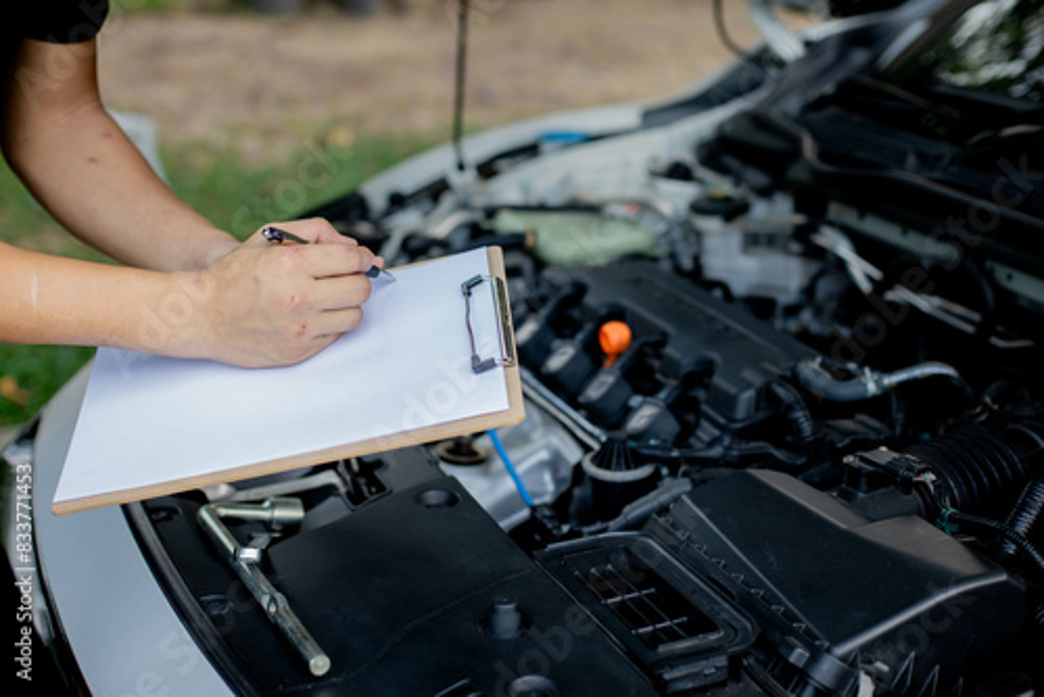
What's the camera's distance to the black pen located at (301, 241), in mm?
~996 millimetres
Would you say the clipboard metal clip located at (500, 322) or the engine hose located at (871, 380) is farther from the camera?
The engine hose
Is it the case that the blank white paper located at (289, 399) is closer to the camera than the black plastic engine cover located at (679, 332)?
Yes
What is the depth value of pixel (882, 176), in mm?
~1288 millimetres
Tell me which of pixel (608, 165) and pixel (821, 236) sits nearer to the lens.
Pixel (821, 236)
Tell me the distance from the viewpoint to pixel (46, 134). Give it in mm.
~1111 millimetres
